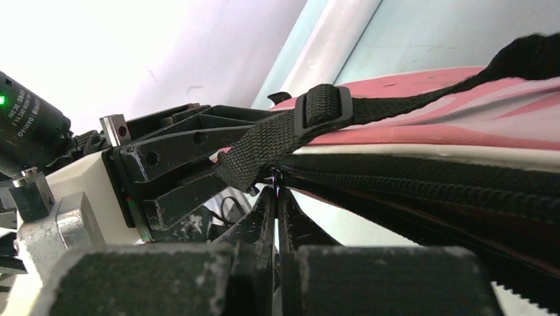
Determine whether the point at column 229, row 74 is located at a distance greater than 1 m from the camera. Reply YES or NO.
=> NO.
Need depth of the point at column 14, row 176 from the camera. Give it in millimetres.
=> 194 mm.
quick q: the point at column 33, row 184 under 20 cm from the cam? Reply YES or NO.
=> YES.
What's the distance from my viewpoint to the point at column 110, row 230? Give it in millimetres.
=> 170 mm.
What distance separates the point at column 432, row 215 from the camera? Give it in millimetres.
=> 87 mm.
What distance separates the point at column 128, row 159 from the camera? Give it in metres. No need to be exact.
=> 0.17 m.
